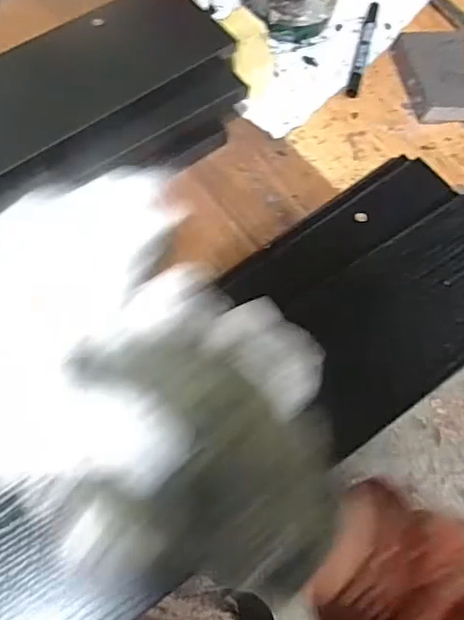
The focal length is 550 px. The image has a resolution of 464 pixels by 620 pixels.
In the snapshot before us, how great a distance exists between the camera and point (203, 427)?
0.21 meters

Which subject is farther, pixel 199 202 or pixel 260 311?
pixel 199 202

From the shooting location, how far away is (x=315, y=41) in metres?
0.55

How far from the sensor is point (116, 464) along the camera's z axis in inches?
8.78

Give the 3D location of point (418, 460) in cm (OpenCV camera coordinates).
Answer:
(39.7, 31.7, 125.6)

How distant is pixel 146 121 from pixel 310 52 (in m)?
0.22

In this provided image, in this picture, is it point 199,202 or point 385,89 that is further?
point 385,89

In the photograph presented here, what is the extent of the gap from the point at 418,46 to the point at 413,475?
0.96 metres

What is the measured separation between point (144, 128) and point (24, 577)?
1.044ft

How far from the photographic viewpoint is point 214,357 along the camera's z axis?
0.32 meters

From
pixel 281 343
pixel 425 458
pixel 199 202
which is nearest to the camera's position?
pixel 281 343

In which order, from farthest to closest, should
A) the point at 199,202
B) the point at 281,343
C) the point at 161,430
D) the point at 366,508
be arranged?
the point at 199,202
the point at 281,343
the point at 366,508
the point at 161,430

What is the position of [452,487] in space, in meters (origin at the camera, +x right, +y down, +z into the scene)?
(0.465, 0.369, 1.250)

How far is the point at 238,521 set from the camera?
22.0 cm

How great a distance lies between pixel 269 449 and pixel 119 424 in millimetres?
60

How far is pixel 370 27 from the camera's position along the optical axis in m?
0.55

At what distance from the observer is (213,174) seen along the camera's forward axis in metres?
0.48

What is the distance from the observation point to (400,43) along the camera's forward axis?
0.55m

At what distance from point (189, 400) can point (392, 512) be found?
12.8cm

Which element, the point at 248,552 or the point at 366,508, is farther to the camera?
the point at 366,508

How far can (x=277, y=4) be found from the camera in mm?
505

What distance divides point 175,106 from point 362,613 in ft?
1.20

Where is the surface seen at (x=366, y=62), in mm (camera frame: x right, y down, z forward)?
(135, -250, 540)
